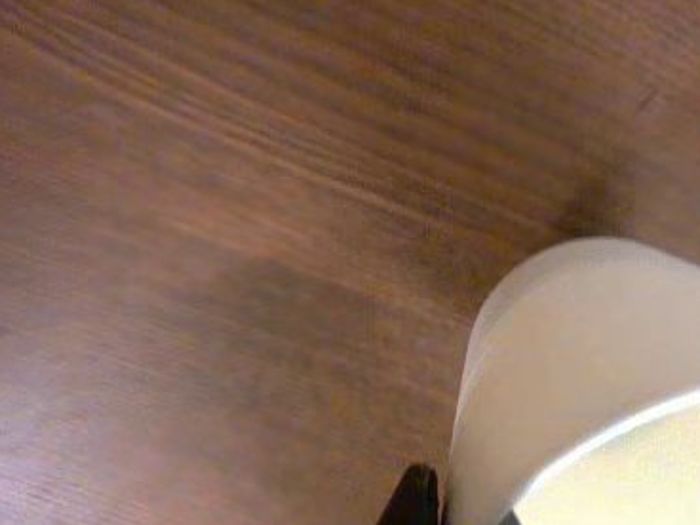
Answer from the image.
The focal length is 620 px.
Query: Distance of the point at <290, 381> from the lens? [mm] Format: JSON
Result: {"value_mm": 172}
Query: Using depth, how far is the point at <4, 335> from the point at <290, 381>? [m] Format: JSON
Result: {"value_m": 0.073}
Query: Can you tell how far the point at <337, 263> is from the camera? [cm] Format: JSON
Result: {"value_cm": 16.2}
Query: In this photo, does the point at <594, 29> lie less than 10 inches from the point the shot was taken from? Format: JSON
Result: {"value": true}
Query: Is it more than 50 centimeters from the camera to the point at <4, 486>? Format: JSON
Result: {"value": false}
